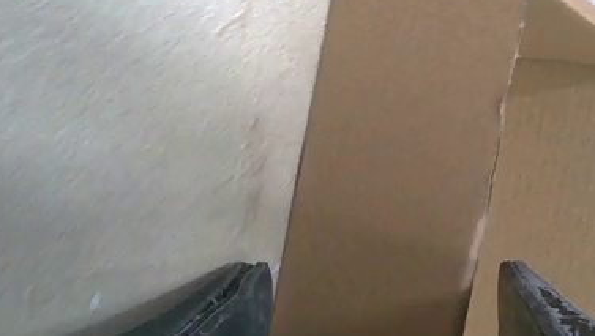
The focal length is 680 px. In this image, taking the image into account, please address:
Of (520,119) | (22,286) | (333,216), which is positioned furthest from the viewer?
(520,119)

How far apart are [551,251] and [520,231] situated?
0.040 feet

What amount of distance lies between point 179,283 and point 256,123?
0.121ft

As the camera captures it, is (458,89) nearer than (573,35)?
Yes

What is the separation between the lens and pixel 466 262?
5.13 inches

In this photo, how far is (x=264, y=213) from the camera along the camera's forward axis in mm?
157

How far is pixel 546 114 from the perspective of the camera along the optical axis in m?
0.203

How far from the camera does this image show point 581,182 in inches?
7.66

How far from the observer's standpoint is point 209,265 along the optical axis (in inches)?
5.83

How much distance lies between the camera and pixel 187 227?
0.142 metres

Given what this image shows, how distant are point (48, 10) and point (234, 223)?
0.057m

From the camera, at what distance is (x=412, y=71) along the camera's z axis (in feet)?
0.460

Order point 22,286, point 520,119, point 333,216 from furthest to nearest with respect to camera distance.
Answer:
1. point 520,119
2. point 333,216
3. point 22,286

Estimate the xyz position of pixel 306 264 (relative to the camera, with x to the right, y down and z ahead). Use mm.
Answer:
(3, 21, 152)

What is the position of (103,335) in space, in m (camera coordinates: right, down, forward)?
(-0.035, 0.031, 0.133)

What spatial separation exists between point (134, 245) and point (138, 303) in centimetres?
1.2

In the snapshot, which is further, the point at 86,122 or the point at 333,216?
the point at 333,216

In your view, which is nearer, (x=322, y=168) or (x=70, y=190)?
(x=70, y=190)

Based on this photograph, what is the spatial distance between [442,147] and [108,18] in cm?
6.6

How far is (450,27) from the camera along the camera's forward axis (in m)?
0.136

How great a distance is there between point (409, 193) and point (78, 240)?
0.062 meters

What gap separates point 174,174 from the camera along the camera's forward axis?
13.8 cm

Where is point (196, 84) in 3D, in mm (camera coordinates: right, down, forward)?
(-19, -16, 138)
